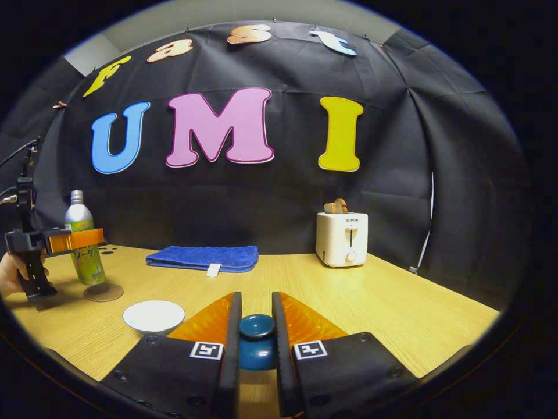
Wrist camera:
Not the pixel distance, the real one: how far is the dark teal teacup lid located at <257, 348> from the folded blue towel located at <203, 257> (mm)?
about 522 mm
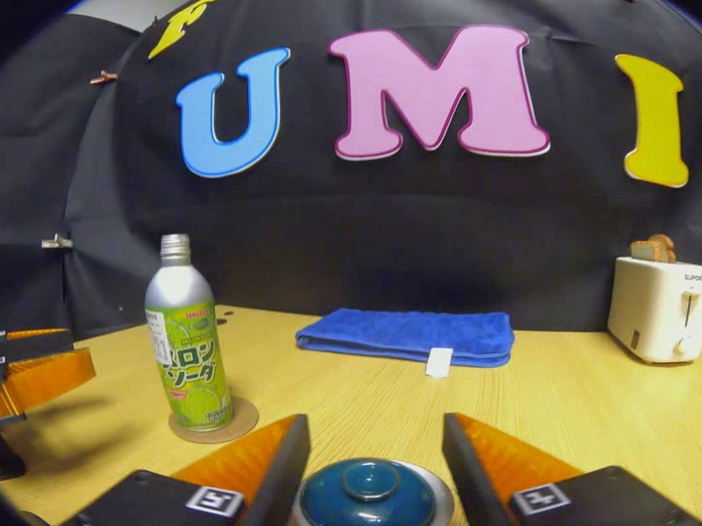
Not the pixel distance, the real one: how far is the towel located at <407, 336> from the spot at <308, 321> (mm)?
about 258 mm
